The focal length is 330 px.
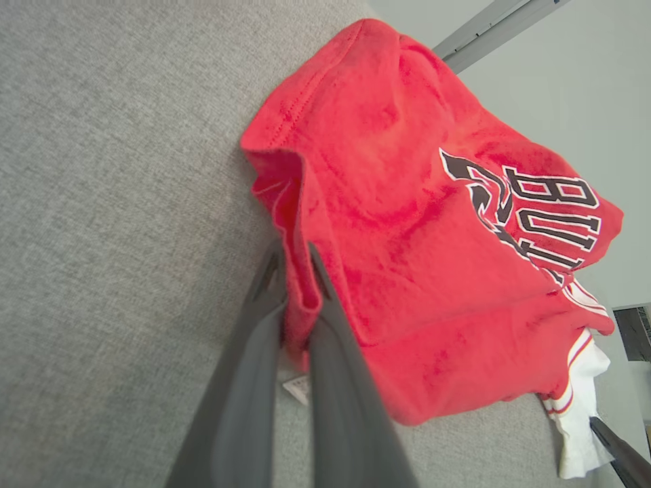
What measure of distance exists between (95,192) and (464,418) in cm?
21.2

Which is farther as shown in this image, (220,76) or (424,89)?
(424,89)

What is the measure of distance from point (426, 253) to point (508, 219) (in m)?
0.15

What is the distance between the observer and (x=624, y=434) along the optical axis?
0.40 metres

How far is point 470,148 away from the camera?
0.968ft

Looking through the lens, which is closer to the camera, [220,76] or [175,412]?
[175,412]

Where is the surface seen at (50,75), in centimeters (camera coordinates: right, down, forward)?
(-9.0, -5.6, 9.5)

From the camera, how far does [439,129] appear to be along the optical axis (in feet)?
0.76

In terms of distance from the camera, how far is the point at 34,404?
0.08 m

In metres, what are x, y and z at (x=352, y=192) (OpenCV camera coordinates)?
(0.013, -0.025, 0.160)

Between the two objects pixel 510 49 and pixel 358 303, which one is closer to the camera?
pixel 358 303

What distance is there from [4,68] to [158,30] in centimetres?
6.1

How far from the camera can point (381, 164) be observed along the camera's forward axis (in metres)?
0.18

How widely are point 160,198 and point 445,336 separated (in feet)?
0.52

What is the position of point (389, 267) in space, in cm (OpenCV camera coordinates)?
(2.9, 1.1, 15.6)

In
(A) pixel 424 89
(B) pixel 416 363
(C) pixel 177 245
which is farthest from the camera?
(A) pixel 424 89

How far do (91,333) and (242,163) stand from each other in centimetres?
8.5

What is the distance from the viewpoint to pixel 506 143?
0.31 metres

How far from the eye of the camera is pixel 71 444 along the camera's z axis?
0.267 ft

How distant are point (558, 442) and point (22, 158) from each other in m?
0.37

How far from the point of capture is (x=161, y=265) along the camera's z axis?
0.11 meters

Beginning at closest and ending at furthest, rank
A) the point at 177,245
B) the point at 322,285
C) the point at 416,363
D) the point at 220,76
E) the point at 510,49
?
the point at 322,285 → the point at 177,245 → the point at 220,76 → the point at 416,363 → the point at 510,49

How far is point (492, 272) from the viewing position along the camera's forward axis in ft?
0.63
